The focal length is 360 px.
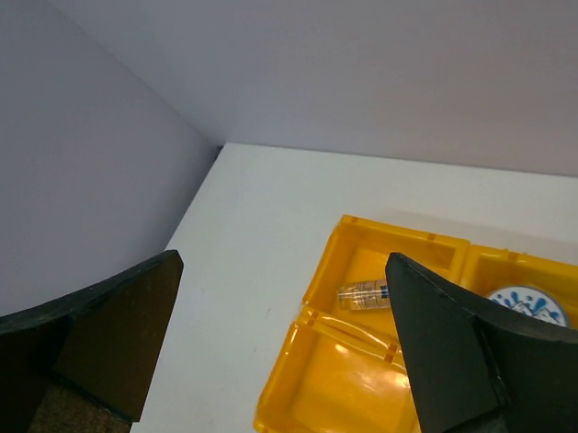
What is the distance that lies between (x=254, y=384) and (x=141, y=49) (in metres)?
0.514

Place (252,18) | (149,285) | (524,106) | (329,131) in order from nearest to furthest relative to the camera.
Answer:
(149,285) < (524,106) < (252,18) < (329,131)

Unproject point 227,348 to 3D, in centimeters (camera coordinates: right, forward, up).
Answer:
(-8.7, 51.3, -18.8)

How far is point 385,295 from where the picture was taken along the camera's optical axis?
1.314 feet

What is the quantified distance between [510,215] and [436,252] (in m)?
0.108

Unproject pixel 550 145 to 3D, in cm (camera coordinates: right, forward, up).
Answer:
(26.0, 34.9, 7.0)

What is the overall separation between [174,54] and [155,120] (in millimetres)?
206

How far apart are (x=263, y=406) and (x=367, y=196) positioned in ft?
0.969

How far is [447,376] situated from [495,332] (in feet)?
0.088

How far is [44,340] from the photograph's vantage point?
0.072 m

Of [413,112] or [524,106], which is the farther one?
[413,112]

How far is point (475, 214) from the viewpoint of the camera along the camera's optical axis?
411mm

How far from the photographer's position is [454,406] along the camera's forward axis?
0.279ft

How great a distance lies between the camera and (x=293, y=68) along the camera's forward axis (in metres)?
0.426

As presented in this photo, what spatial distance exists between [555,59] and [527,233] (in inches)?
7.08

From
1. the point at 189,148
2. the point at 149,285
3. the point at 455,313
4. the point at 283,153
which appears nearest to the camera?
the point at 455,313

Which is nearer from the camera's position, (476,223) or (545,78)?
(545,78)

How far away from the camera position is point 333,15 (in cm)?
32.6

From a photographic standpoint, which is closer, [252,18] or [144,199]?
[252,18]

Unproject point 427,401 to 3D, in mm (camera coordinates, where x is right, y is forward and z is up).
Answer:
(40, 102, -53)

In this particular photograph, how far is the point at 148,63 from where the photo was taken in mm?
589

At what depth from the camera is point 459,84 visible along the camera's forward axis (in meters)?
0.331

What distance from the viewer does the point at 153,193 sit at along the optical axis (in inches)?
28.44
